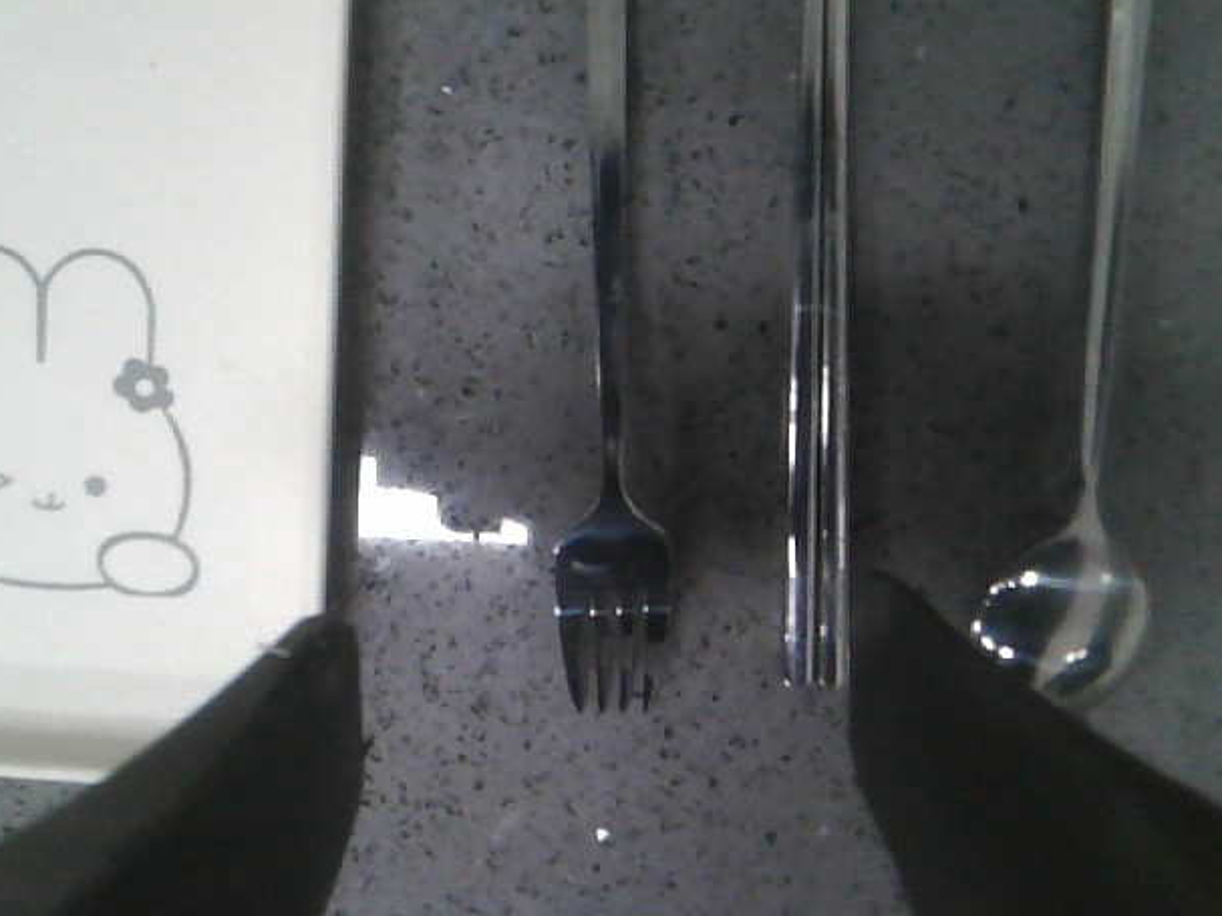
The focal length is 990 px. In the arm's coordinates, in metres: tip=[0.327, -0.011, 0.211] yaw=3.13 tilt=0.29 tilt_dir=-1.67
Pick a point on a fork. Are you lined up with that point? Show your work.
Fork: at (615, 558)
Going straight down, the gripper lands at: (603, 531)
Gap right in the picture ≈ 0.002 m
Gap up in the picture ≈ -0.006 m
Picture right, in the arm's axes = (cos(yaw), sin(yaw)) = (cos(3.13), sin(3.13)) = (-1.000, 0.012)
Picture up, in the arm's axes = (-sin(yaw), cos(yaw)) = (-0.012, -1.000)
Move = gap right × picture right + gap up × picture up = 0.002 × (-1.000, 0.012) + (-0.006) × (-0.012, -1.000) = (-0.002, 0.006) m
New position = tip + move = (0.327, -0.011) + (-0.002, 0.006) = (0.325, -0.005) m
Length of the move = √((-0.002)² + 0.006²) = 0.006 m
Lined up (within 0.02 m)? 0.006 < 0.02, so yes
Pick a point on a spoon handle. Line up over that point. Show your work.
Spoon handle: at (1108, 256)
Going straight down, the gripper lands at: (603, 531)
Gap right in the picture ≈ 0.106 m
Gap up in the picture ≈ 0.054 m
Picture right, in the arm's axes = (cos(yaw), sin(yaw)) = (cos(3.13), sin(3.13)) = (-1.000, 0.012)
Picture up, in the arm's axes = (-sin(yaw), cos(yaw)) = (-0.012, -1.000)
Move = gap right × picture right + gap up × picture up = 0.106 × (-1.000, 0.012) + 0.054 × (-0.012, -1.000) = (-0.107, -0.053) m
New position = tip + move = (0.327, -0.011) + (-0.107, -0.053) = (0.220, -0.064) m
Length of the move = √((-0.107)² + (-0.053)²) = 0.119 m
Already lined up (within 0.02 m)? 0.119 ≥ 0.02, so no
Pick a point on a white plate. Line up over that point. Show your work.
White plate: at (149, 91)
Going straight down, the gripper lands at: (603, 531)
Gap right in the picture ≈ -0.089 m
Gap up in the picture ≈ 0.092 m
Picture right, in the arm's axes = (cos(yaw), sin(yaw)) = (cos(3.13), sin(3.13)) = (-1.000, 0.012)
Picture up, in the arm's axes = (-sin(yaw), cos(yaw)) = (-0.012, -1.000)
Move = gap right × picture right + gap up × picture up = -0.089 × (-1.000, 0.012) + 0.092 × (-0.012, -1.000) = (0.088, -0.093) m
New position = tip + move = (0.327, -0.011) + (0.088, -0.093) = (0.415, -0.104) m
Length of the move = √(0.088² + (-0.093)²) = 0.128 m
Already lined up (within 0.02 m)? 0.128 ≥ 0.02, so no
